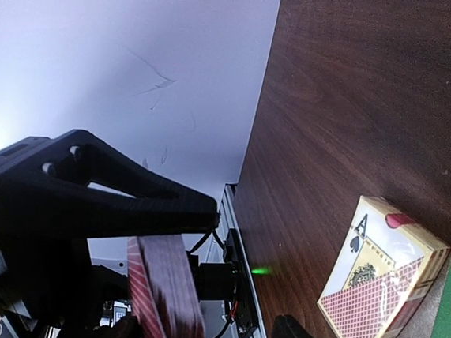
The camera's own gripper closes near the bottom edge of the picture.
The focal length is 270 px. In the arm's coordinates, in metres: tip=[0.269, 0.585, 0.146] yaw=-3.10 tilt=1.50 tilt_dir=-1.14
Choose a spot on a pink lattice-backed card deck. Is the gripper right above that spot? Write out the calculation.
Pink lattice-backed card deck: at (390, 261)
Spot straight below the gripper: (206, 331)
Error right in the image ≈ 0.009 m
Error up in the image ≈ 0.028 m
Image right, in the arm's axes = (cos(yaw), sin(yaw)) = (cos(-3.10), sin(-3.10)) = (-0.999, -0.042)
Image up, in the arm's axes = (-sin(yaw), cos(yaw)) = (0.042, -0.999)
Move = error right · image right + error up · image up = 0.009 · (-0.999, -0.042) + 0.028 · (0.042, -0.999) = (-0.008, -0.028) m
Goal = tip + move = (0.269, 0.585) + (-0.008, -0.028) = (0.261, 0.557) m
Length of the move = √((-0.008)² + (-0.028)²) = 0.029 m
Lined up (within 0.02 m)? 0.029 ≥ 0.02, so no
